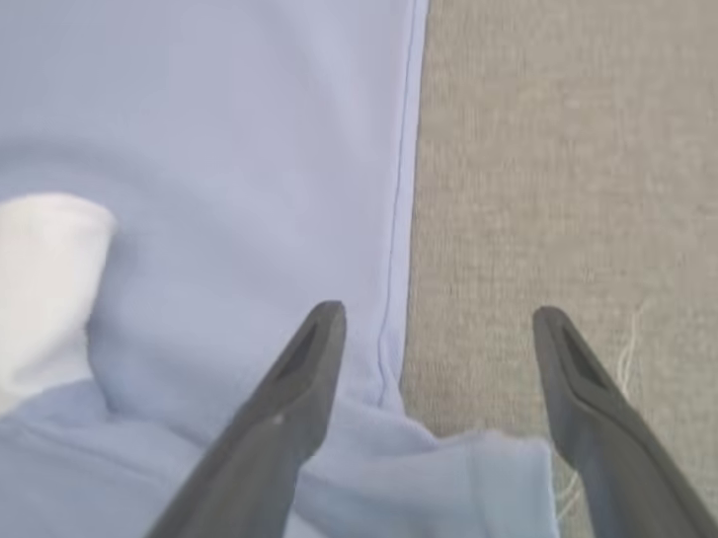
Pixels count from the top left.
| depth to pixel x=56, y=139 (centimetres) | 24.5 |
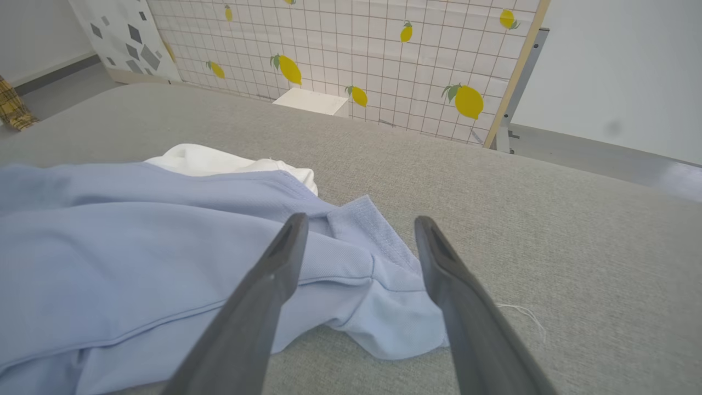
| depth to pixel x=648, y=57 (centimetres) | 67.4 |
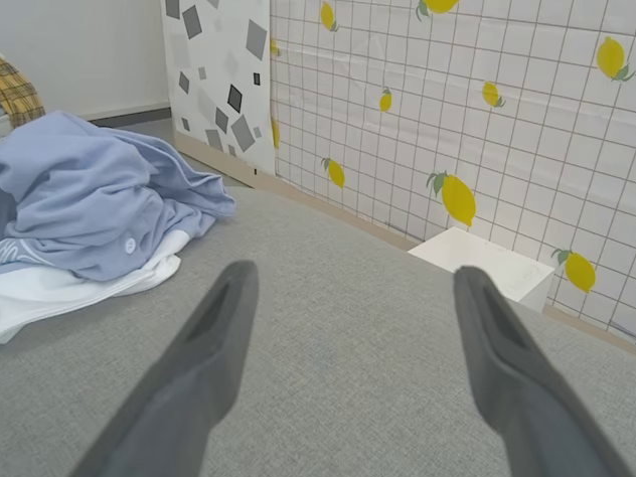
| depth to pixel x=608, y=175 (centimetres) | 75.4 |
